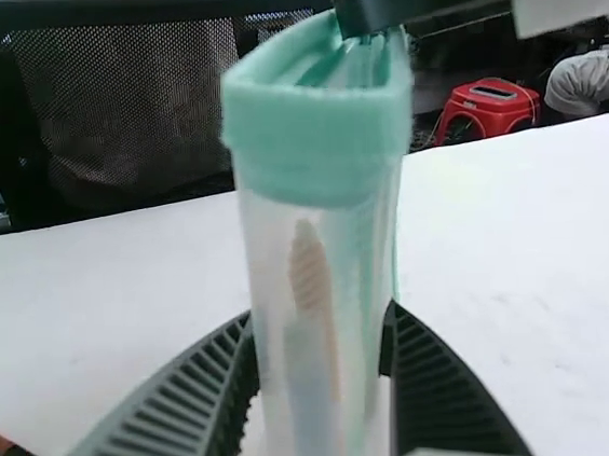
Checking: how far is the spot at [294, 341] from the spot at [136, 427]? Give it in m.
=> 0.035 m
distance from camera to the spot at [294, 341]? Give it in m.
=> 0.106 m
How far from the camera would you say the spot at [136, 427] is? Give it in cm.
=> 8.9 cm
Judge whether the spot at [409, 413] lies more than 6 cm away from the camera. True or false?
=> true
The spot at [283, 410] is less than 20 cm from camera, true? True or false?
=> true
